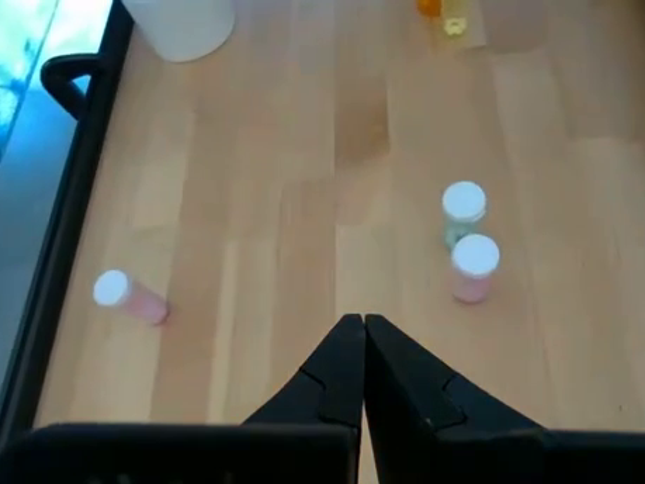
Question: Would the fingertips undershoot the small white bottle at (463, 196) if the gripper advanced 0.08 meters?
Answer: Yes.

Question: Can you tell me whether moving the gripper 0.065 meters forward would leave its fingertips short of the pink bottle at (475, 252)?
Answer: Yes.

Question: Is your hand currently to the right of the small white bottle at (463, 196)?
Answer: No.

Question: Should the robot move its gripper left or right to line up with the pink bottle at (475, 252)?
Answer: Right.

